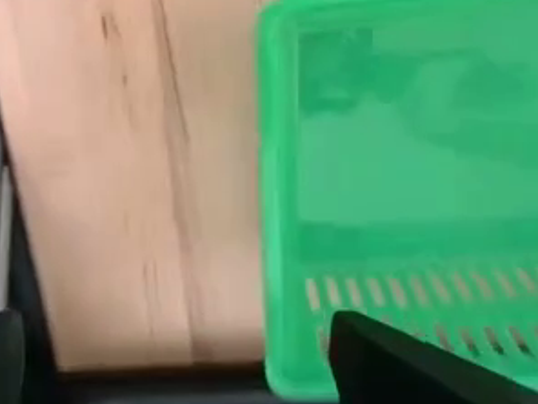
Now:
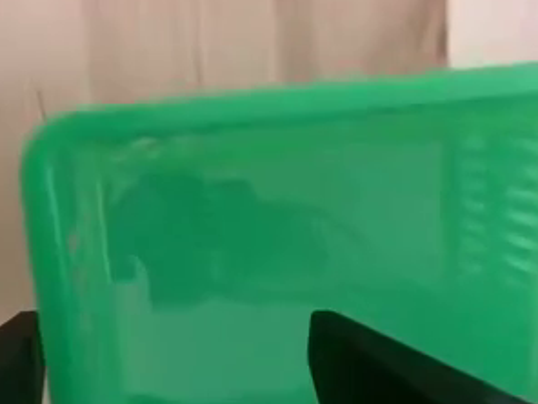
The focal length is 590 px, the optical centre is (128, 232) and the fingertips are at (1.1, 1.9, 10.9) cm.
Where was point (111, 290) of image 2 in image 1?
[297, 127]
